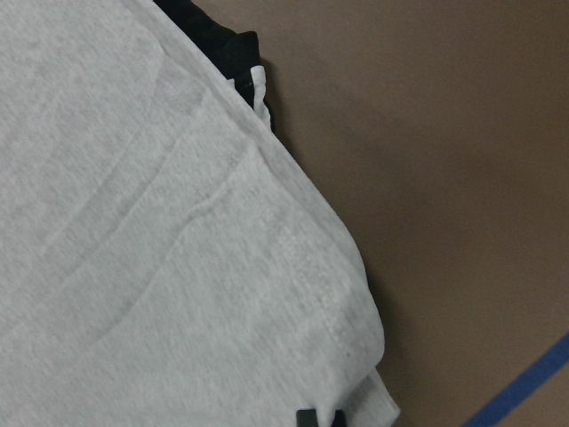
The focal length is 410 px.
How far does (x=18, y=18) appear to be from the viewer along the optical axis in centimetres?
25.4

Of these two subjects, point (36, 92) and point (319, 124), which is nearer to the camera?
point (319, 124)

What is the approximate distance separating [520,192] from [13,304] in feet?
0.963

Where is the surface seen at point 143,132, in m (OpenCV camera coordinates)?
(-0.081, -0.045, 0.233)

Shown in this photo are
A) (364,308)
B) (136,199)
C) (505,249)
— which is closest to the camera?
(364,308)

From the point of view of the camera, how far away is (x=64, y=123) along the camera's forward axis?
0.245 metres

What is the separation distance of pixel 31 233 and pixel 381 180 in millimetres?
210

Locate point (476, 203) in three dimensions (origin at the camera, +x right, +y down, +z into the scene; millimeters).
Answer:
(95, -4, 203)

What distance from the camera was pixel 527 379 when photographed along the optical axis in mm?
199

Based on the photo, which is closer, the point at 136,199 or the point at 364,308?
the point at 364,308

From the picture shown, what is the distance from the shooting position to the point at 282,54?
0.224 m

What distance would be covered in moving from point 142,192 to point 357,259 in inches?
4.99

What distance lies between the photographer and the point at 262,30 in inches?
8.90

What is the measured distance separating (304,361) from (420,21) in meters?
0.177

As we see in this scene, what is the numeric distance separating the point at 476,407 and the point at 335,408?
0.084 m

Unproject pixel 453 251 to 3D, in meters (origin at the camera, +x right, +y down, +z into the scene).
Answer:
(0.084, 0.020, 0.206)

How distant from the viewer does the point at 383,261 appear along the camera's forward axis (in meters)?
0.213

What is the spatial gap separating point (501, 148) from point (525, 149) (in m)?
0.011

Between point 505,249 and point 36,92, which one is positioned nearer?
point 505,249

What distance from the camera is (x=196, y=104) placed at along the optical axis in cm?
22.7

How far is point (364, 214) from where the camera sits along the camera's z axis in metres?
0.215

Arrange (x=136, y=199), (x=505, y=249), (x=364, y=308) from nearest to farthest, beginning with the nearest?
(x=364, y=308)
(x=505, y=249)
(x=136, y=199)

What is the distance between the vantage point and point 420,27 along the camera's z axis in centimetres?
20.9
